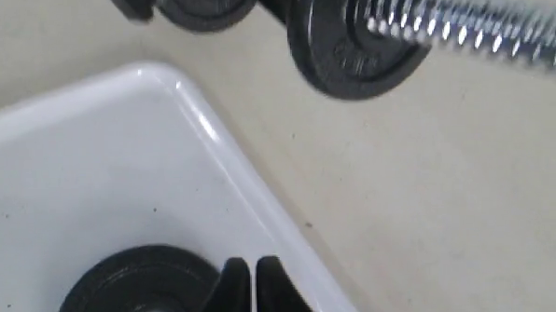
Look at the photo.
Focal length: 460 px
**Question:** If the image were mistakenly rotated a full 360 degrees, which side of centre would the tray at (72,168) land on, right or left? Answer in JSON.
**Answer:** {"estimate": "left"}

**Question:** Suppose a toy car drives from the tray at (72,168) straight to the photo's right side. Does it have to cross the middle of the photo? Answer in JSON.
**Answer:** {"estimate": "yes"}

